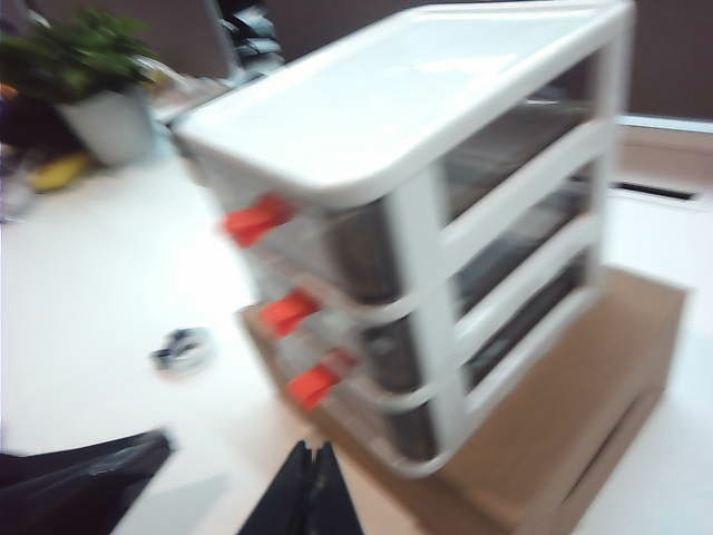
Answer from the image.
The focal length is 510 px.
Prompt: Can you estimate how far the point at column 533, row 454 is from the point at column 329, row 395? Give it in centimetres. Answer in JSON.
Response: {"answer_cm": 10.3}

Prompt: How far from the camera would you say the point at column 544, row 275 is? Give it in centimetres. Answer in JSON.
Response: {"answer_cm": 23.4}

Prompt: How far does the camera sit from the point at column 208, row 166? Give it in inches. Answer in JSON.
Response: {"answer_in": 8.1}

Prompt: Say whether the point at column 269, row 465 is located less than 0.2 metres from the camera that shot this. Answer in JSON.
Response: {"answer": false}

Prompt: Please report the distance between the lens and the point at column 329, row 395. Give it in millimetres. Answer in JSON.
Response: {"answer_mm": 266}

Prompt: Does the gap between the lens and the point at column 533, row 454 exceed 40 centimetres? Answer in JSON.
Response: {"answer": false}

